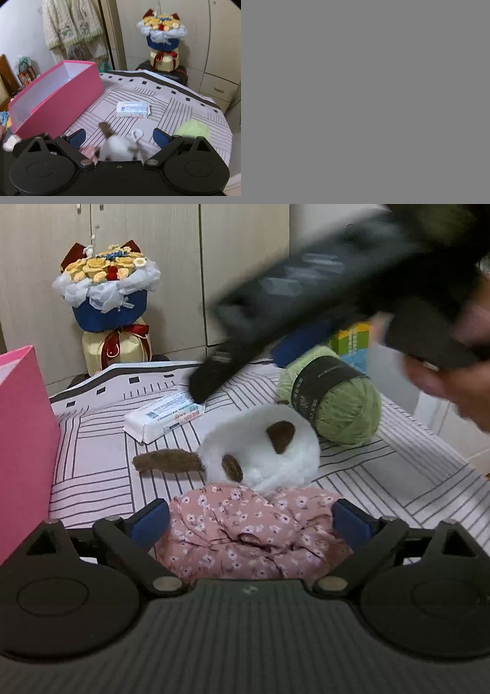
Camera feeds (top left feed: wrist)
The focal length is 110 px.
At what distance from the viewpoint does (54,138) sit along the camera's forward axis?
0.830ft

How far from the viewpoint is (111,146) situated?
163 mm

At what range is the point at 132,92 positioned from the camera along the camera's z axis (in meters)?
0.346

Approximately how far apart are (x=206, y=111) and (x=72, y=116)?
15.27 inches

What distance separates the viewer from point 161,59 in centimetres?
59.7

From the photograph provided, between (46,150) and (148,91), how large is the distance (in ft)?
1.073

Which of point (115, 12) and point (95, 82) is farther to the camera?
point (115, 12)

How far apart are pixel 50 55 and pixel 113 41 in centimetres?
93.1

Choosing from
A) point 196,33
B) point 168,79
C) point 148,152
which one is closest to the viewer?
point 148,152

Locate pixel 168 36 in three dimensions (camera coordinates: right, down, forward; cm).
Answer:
(24.5, -33.8, 44.2)

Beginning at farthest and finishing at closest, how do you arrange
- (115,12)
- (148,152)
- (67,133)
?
(115,12) > (67,133) > (148,152)

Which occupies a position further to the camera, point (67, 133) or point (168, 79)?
point (168, 79)

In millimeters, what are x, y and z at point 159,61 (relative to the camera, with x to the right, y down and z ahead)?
(240, -259, 609)

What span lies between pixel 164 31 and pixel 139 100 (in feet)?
1.321

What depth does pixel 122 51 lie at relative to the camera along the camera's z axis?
115.3 centimetres

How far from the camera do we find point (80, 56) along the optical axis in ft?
4.739

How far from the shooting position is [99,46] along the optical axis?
1.104m

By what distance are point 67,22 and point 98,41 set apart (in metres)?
0.426

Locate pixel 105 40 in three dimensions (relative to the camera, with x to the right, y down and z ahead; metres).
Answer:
(-0.148, -0.709, 1.091)

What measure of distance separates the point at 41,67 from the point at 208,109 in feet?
5.667

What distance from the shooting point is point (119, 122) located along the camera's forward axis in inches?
10.89

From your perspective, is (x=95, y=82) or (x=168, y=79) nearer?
(x=95, y=82)

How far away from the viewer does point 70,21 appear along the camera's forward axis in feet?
2.348
